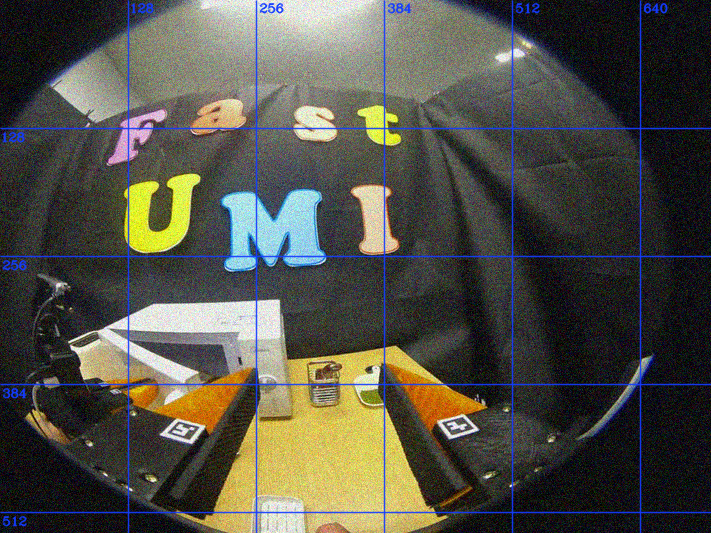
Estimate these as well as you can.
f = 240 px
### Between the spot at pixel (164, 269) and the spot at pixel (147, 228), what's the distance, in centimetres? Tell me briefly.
approx 18.8 centimetres

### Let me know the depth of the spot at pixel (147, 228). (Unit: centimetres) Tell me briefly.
58.0 centimetres or so.

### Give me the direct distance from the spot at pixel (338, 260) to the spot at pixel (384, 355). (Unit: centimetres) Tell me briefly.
My estimate is 40.4 centimetres.

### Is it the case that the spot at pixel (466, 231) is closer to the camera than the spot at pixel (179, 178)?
No.

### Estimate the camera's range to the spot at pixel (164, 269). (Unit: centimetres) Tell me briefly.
Depth: 60.9 centimetres.

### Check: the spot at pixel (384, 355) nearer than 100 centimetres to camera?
Yes.

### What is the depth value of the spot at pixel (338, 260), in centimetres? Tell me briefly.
About 81.2 centimetres from the camera.

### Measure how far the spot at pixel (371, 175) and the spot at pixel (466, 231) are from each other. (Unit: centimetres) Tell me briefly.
Close to 47.2 centimetres.

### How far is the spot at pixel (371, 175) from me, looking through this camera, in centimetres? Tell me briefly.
I'd say 86.6 centimetres.

